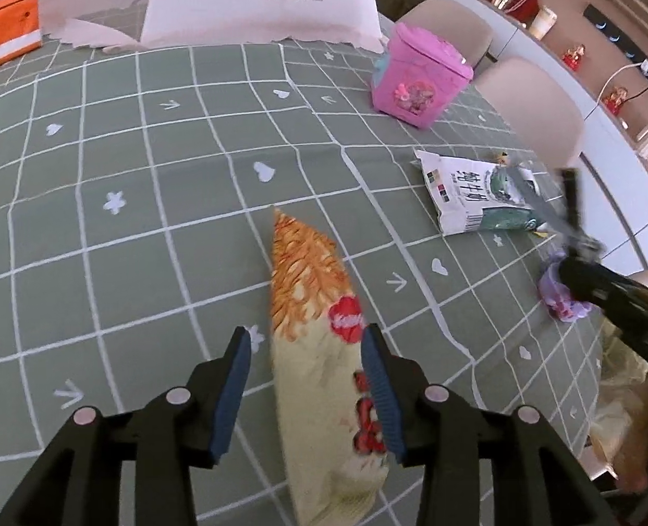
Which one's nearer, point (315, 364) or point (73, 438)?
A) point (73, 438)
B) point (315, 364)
A) point (73, 438)
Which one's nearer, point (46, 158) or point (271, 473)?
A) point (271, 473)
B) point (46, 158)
A) point (271, 473)
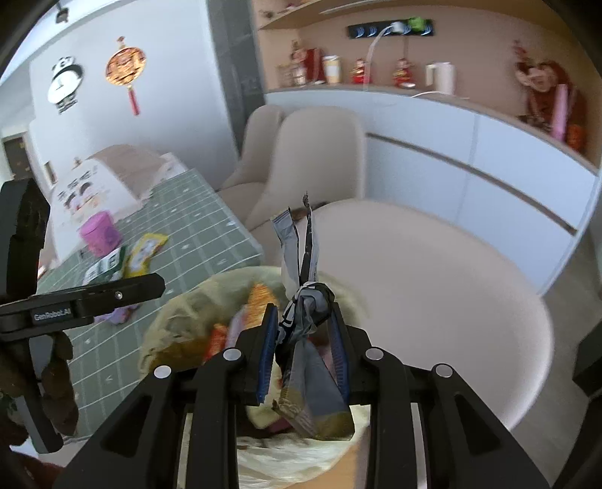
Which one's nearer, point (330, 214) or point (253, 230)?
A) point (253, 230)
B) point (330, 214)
B) point (330, 214)
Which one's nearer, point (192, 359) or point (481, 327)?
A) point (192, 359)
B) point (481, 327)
B) point (481, 327)
